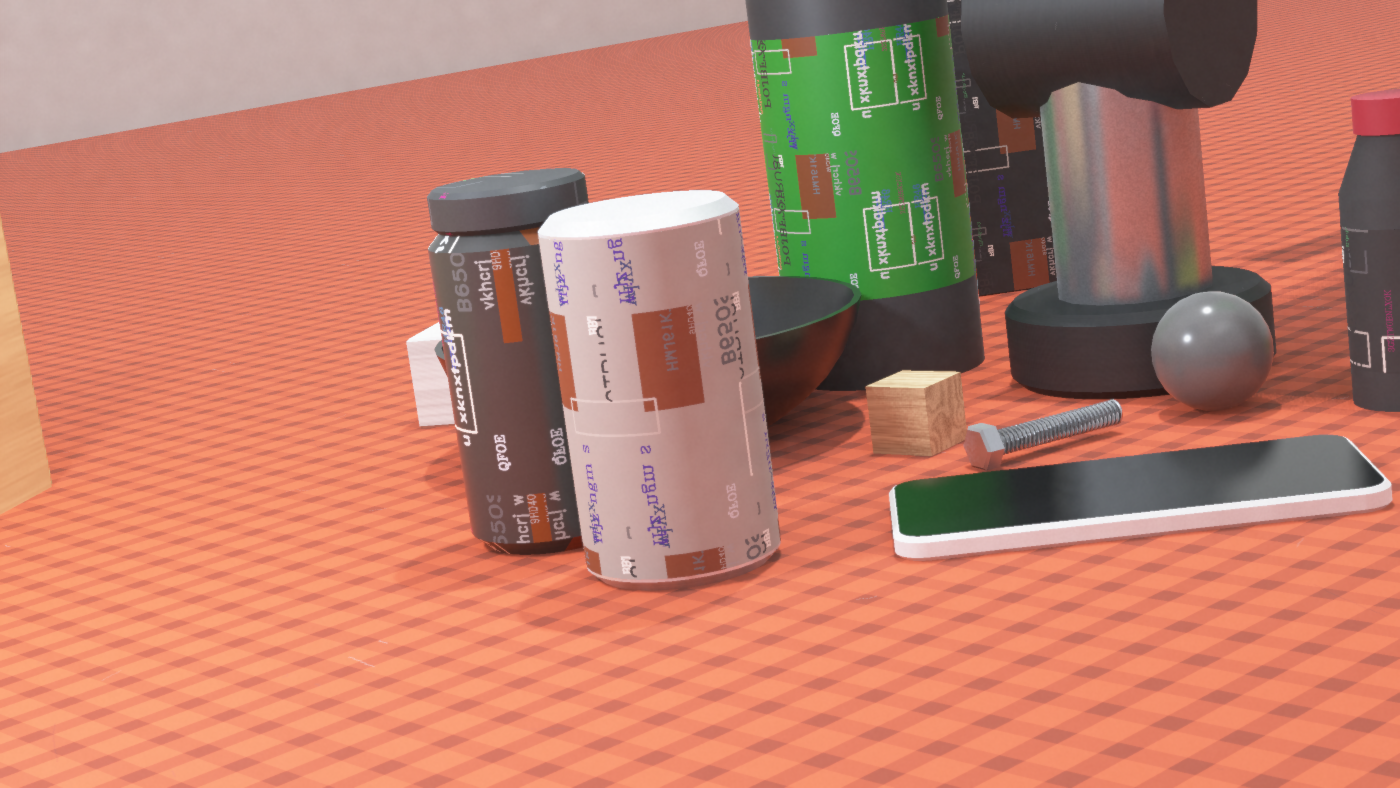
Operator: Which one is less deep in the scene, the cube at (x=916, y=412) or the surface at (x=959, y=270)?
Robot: The nearer to the camera, of the cube at (x=916, y=412) and the surface at (x=959, y=270), is the cube at (x=916, y=412).
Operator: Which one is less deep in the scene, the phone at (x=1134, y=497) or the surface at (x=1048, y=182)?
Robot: The nearer to the camera, of the phone at (x=1134, y=497) and the surface at (x=1048, y=182), is the phone at (x=1134, y=497).
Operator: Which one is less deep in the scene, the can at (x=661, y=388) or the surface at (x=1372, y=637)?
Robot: The nearer to the camera, of the can at (x=661, y=388) and the surface at (x=1372, y=637), is the surface at (x=1372, y=637).
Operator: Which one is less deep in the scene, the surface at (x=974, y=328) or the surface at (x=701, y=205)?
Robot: The nearer to the camera, of the surface at (x=974, y=328) and the surface at (x=701, y=205), is the surface at (x=701, y=205).
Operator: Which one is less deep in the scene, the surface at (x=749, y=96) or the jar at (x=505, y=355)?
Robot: The nearer to the camera, of the surface at (x=749, y=96) and the jar at (x=505, y=355), is the jar at (x=505, y=355).
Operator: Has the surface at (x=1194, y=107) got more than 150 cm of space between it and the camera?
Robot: no
